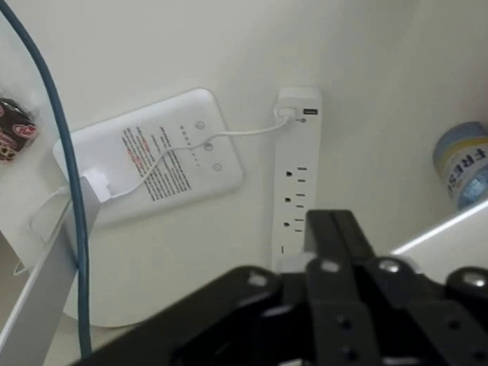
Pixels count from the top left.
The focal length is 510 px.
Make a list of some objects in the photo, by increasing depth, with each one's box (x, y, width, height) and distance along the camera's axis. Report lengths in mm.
white power strip: [272, 88, 52, 178], 489 mm
white power bank: [72, 88, 171, 137], 529 mm
white charging cable: [13, 108, 283, 168], 544 mm

